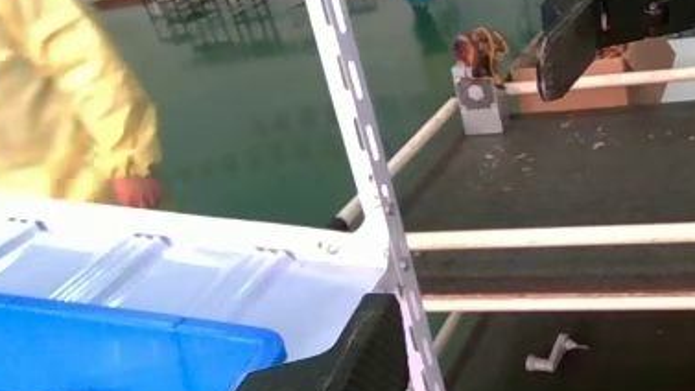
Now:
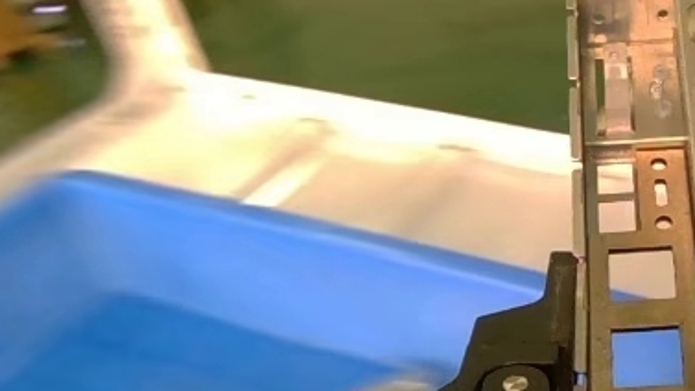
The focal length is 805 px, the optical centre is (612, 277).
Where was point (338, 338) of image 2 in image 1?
[13, 379]
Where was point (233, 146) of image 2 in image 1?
out of view
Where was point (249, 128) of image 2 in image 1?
out of view
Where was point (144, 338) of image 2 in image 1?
out of view
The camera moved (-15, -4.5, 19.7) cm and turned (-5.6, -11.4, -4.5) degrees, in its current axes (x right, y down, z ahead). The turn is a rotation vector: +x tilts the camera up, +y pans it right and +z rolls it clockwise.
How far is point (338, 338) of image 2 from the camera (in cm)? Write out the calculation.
Same point in image 1: (13, 379)
Lens distortion: too large to triangulate
Depth ≈ 39.8 cm
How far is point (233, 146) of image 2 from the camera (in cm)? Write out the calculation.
Same point in image 1: out of view, so can't triangulate
Depth ≈ 58.4 cm
